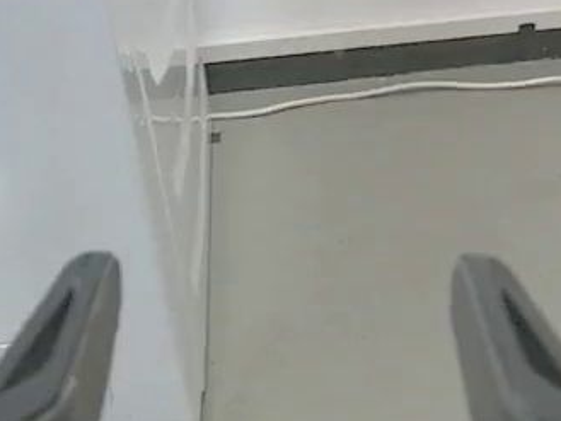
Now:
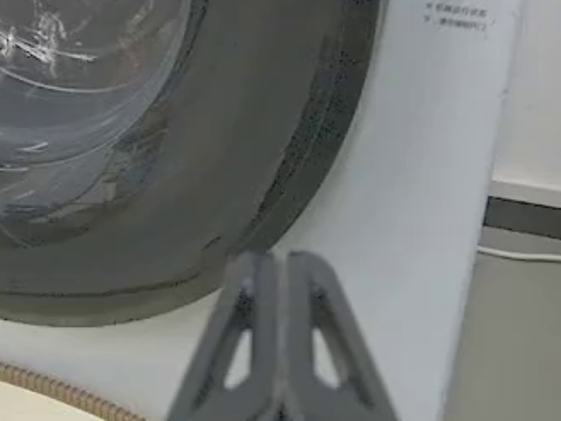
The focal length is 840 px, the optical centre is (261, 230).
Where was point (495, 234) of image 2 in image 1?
[235, 98]
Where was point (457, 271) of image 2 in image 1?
[115, 120]
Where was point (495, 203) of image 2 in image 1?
[221, 67]
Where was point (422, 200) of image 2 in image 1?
[49, 55]
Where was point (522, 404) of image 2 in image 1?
[284, 247]
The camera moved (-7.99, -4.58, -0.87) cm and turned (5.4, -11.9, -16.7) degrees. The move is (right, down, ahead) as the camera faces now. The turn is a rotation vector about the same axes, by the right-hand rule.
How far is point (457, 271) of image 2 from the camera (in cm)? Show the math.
Match in image 1: (115, 120)
Lens distortion: small
Without the rotation = (115, 120) rotated by (-5.4, 11.9, 16.7) degrees = (315, 188)
Disparity in x = 315 − 457 = -142 px
Pixels from centre = 315 − 261 = 54 px
Depth = (focal length × move right − pixels from centre × move ahead) ÷ disparity = (840 × (-7.99) − 54 × (-0.87)) ÷ (-142) = (-6711.6 − (-46.98)) ÷ (-142) = -6664.62 ÷ (-142) = 46.9 cm
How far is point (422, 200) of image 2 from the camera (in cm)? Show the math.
Match in image 1: (49, 55)
Lens distortion: small
Without the rotation = (49, 55) rotated by (-5.4, 11.9, 16.7) degrees = (273, 112)
Disparity in x = 273 − 422 = -149 px
Pixels from centre = 273 − 261 = 12 px
Depth = (focal length × move right − pixels from centre × move ahead) ÷ disparity = (840 × (-7.99) − 12 × (-0.87)) ÷ (-149) = (-6711.6 − (-10.44)) ÷ (-149) = -6701.16 ÷ (-149) = 45.0 cm
